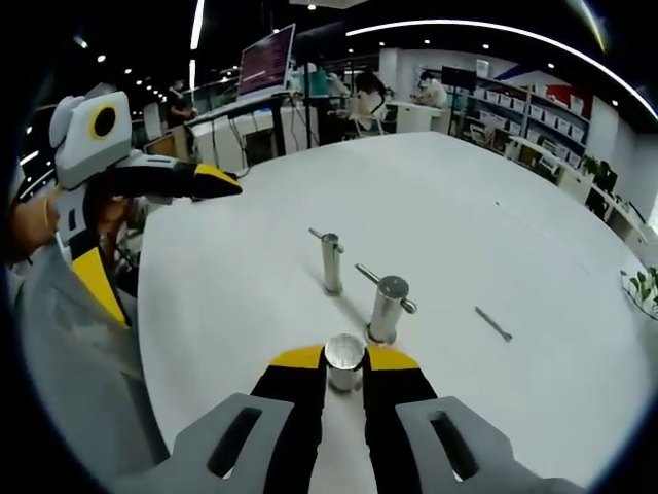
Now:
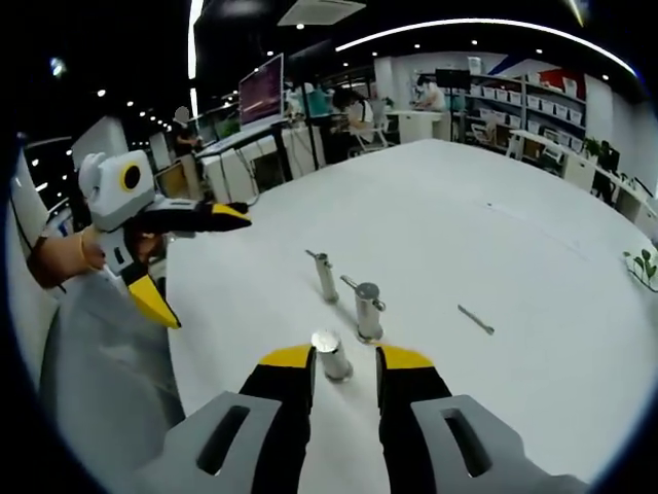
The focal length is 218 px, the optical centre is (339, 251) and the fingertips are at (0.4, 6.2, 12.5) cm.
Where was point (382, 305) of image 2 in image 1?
[413, 306]
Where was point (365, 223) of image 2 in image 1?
[372, 206]
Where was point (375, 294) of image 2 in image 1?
[403, 292]
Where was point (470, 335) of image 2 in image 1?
[486, 341]
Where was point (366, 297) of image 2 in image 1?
[392, 295]
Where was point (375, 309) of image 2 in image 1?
[402, 310]
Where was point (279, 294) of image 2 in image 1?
[271, 279]
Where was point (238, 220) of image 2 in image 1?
[226, 185]
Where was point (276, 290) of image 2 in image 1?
[267, 274]
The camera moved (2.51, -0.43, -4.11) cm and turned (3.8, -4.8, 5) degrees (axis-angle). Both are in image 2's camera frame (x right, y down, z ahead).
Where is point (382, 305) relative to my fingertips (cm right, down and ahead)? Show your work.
In image 1: (413, 306)
Lens distortion: small
Without the rotation = (413, 306) rotated by (-3.8, 4.8, -5) degrees = (441, 316)
Parallax in x = 441 − 382 = 59 px
Pixels from centre = 441 − 339 = 102 px
Depth = (focal length × move right − pixels from centre × move ahead) / parallax = (218 × 2.51 − 102 × (-4.11)) / 59 = (547.18 − (-419.22)) / 59 = 966.4 / 59 = 16.4 cm
Right of the camera ≈ 3.4 cm
Down from the camera ≈ 4.2 cm
From the fingertips = (right, down, depth) − fingertips = (3.4, 4.2, 16.4) − (0.4, 6.2, 12.5) = (3.0, -2.0, 3.9) cm
Is that point where the fingertips would close? no
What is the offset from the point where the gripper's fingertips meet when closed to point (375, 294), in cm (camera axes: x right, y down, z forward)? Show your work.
In image 1: (403, 292)
Lens distortion: small
Without the rotation = (403, 292) rotated by (-3.8, 4.8, -5) degrees = (429, 302)
Parallax in x = 429 − 375 = 54 px
Pixels from centre = 429 − 339 = 90 px
Depth = (focal length × move right − pixels from centre × move ahead) / parallax = (218 × 2.51 − 90 × (-4.11)) / 54 = (547.18 − (-369.9)) / 54 = 917.08 / 54 = 17.0 cm
Right of the camera = (x − centre x) × depth / focal length = (375 − 339) × 17.0 / 218 = 2.8 cm
Down from the camera = (y − centre y) × depth / focal length = (294 − 251) × 17.0 / 218 = 3.4 cm
From the fingertips = (right, down, depth) − fingertips = (2.8, 3.4, 17.0) − (0.4, 6.2, 12.5) = (2.4, -2.8, 4.5) cm
Is that point where the fingertips would close? no
